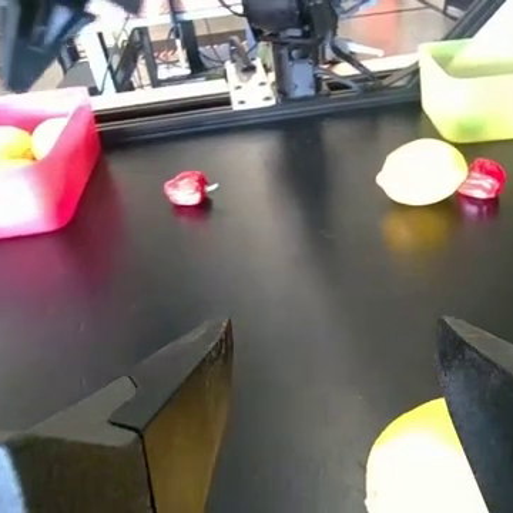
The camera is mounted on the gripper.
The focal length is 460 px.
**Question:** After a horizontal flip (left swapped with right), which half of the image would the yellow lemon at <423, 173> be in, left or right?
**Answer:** Left.

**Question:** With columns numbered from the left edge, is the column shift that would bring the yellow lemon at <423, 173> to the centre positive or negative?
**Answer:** Negative.

